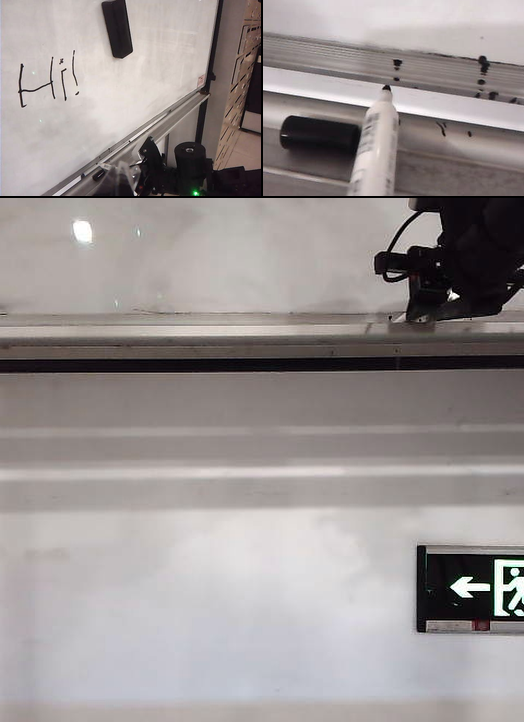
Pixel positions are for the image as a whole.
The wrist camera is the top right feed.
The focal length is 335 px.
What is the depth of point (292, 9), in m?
0.148
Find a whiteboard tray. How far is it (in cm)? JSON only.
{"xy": [517, 174], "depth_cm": 13.9}
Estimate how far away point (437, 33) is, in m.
0.141
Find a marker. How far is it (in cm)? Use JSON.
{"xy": [371, 184], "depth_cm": 9.6}
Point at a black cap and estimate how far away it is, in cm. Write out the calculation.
Location: (319, 132)
Opposite edges: (317, 152), (321, 119)
Span in pixels = sqrt((321 - 317)**2 + (152 - 119)**2) = 33 px
True span ~ 1.4 cm
Depth = focal length * true span / span in pixels = 335 * 1.4 / 33 = 14.2 cm
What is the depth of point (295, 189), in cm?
13.4
